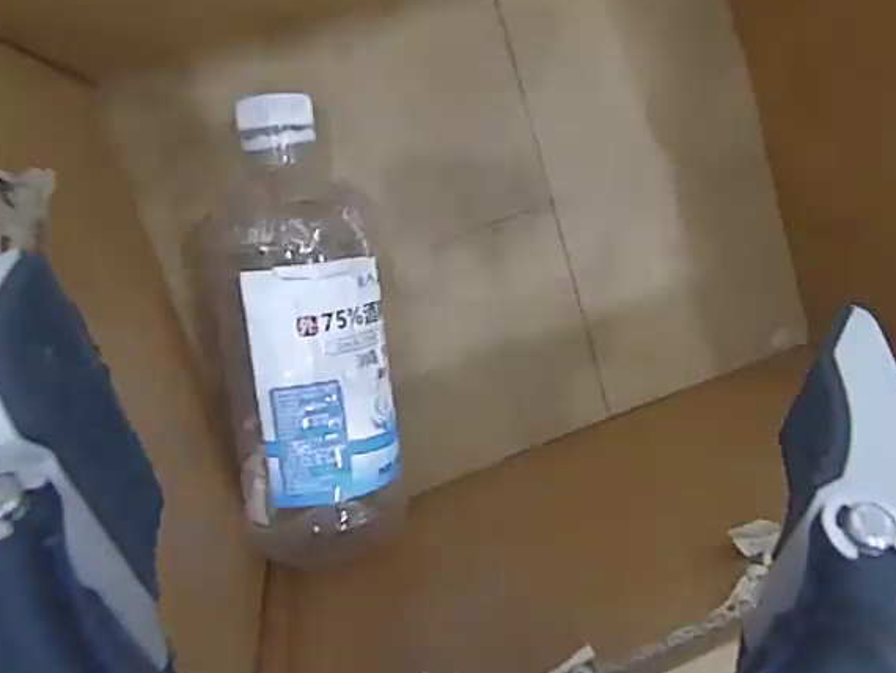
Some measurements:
What's the bottle at (294, 271)'s width? Answer in cm. 6.4
Could you estimate how far the bottle at (294, 271) is from the camera? Answer in cm. 28.1
What is the real-world size of the bottle at (294, 271) at its longest? Answer in cm. 18.4
